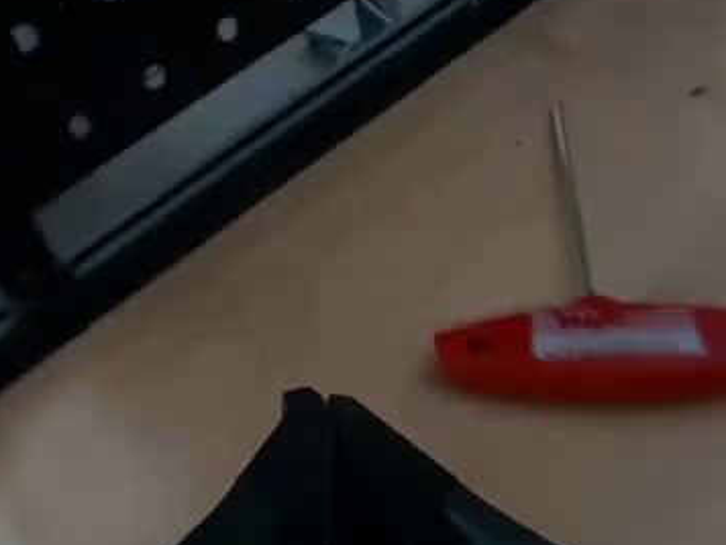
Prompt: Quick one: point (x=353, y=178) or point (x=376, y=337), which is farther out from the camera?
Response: point (x=353, y=178)

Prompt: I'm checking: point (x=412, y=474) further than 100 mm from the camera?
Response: nope

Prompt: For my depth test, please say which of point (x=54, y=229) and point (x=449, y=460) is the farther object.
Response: point (x=54, y=229)

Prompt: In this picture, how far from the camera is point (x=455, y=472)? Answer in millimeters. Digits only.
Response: 164

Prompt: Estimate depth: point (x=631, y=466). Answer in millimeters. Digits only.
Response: 157

